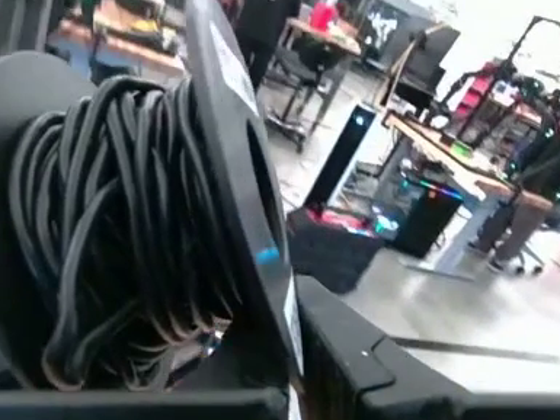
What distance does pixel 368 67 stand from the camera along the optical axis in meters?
4.796

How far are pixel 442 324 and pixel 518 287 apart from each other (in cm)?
134.7

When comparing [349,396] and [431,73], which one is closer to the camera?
[349,396]

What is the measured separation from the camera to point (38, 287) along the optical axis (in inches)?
3.67

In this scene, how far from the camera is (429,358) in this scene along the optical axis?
2384mm

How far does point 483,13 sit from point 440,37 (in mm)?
875

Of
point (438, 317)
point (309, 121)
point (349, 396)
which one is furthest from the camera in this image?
point (309, 121)

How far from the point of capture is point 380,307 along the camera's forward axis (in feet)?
8.567

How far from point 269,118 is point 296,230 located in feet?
8.056

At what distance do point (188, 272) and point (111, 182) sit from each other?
23 millimetres

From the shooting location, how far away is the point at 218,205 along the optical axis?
8.6 centimetres

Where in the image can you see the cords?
(128,239)

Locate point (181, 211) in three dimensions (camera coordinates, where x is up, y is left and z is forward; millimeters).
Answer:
(0, 19, 90)

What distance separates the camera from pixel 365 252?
2.445 m

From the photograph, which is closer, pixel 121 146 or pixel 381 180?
pixel 121 146

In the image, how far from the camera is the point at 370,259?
8.172 feet

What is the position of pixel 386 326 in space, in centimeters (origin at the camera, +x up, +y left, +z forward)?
(-60.6, -54.8, 247.5)

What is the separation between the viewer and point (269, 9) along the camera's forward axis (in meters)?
3.774
